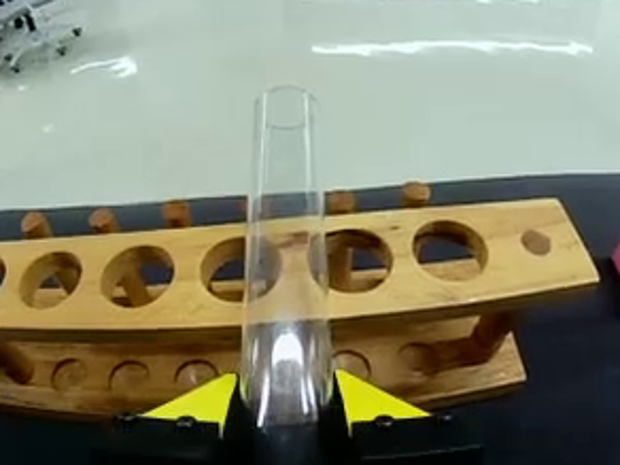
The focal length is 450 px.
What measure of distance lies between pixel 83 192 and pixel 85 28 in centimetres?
184.6

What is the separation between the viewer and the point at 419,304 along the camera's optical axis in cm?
11.2

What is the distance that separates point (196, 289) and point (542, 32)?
3045 mm

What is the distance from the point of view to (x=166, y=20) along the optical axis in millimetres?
2557

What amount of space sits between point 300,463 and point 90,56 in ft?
8.98

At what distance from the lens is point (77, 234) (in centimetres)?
23.7

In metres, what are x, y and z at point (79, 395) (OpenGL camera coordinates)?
(-0.097, -0.071, -0.164)

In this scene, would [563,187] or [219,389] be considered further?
[563,187]

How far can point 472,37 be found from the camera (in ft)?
7.53

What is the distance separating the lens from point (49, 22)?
2716mm

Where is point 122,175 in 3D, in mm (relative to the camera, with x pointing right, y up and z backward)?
(-676, 203, -1512)

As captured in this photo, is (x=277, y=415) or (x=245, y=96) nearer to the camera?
(x=277, y=415)

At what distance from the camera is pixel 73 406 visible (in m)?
0.16

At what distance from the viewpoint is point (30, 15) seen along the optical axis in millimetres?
2241

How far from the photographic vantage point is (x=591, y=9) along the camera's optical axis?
9.388 ft

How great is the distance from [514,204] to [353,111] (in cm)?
169.5

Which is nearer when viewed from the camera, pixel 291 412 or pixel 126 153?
pixel 291 412

